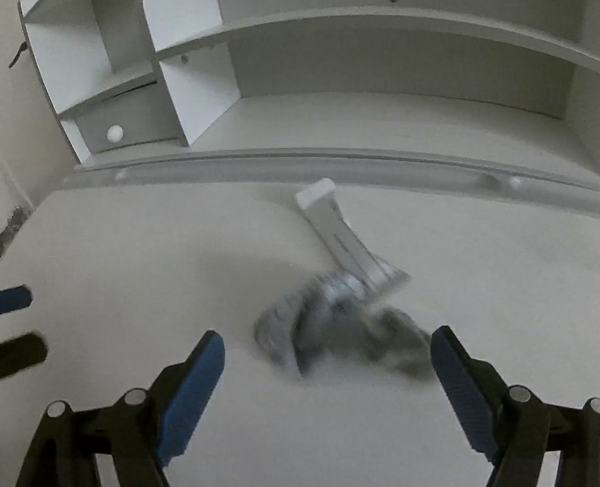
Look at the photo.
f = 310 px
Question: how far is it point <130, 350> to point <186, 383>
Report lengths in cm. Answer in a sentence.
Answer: Measured in 3D, the distance from point <130, 350> to point <186, 383> is 11.9 cm.

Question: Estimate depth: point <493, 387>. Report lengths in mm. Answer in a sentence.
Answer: Looking through the camera, point <493, 387> is about 66 mm away.

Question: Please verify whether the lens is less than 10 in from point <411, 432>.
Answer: Yes

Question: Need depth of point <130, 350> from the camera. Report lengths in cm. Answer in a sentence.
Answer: In camera coordinates, point <130, 350> has a depth of 16.7 cm.

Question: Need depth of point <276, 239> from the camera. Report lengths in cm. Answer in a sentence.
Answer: The range from the camera to point <276, 239> is 20.8 cm.

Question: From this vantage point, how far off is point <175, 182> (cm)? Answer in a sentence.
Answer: The range from the camera to point <175, 182> is 28.7 cm.

